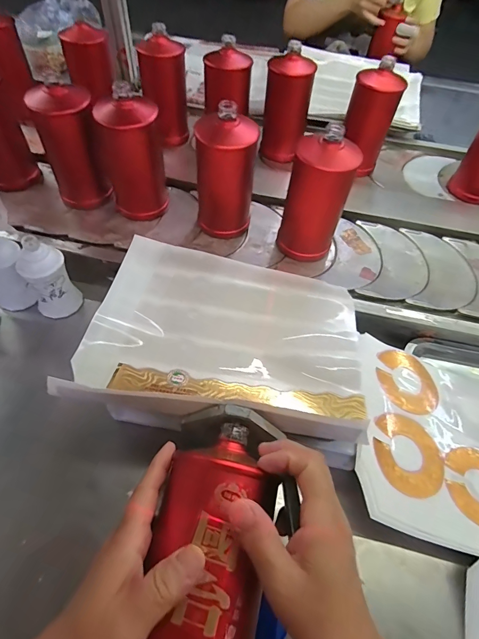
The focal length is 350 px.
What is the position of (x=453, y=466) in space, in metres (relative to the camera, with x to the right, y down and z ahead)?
(0.240, 0.166, 0.398)

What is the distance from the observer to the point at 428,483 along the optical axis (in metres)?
0.378

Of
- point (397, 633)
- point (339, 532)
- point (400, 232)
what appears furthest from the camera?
point (400, 232)

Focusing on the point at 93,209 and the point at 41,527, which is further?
the point at 93,209

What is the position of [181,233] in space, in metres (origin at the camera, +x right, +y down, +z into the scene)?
(-0.097, -0.145, 0.596)

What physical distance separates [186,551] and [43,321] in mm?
400

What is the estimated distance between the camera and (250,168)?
52.0cm

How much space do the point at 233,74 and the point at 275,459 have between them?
2.139ft

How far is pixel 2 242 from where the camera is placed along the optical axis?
17.82 inches

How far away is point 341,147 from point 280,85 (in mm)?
289

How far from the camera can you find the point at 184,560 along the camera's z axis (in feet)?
0.720

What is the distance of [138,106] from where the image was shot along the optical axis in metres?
0.484

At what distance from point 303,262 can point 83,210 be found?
1.294 feet

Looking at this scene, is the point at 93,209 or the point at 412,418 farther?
the point at 93,209

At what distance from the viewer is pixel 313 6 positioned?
1008 millimetres

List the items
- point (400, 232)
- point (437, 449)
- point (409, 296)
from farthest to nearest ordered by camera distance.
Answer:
point (400, 232)
point (409, 296)
point (437, 449)

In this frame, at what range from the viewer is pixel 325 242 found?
562mm

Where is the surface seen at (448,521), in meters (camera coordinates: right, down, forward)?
(0.210, 0.202, 0.355)

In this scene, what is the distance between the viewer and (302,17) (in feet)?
3.397

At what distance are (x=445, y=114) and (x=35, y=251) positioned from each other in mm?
1033

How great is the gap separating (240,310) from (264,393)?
0.122 m

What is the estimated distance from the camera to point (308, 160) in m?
0.465

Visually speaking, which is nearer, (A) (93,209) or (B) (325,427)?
(B) (325,427)
